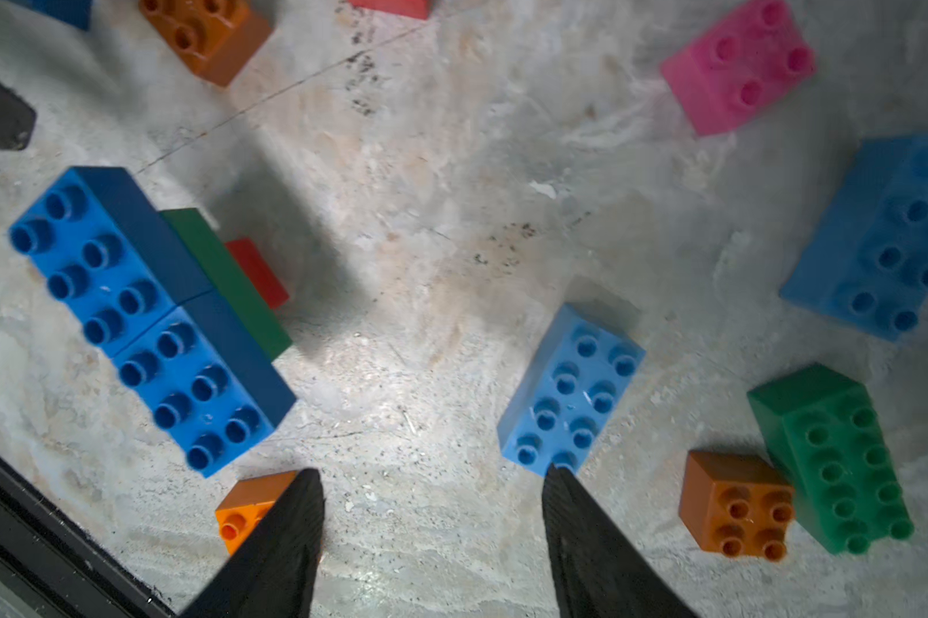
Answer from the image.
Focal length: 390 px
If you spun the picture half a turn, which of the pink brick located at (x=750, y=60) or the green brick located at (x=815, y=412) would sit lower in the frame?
the pink brick

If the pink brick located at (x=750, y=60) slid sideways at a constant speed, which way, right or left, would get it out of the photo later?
left

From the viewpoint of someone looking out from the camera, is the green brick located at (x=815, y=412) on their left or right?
right

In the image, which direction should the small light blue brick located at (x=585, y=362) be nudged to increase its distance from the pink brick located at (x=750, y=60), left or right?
left

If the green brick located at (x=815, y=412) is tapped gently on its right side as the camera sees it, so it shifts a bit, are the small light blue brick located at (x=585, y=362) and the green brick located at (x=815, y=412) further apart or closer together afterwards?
closer together

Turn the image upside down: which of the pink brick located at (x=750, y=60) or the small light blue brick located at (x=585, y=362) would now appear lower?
the pink brick

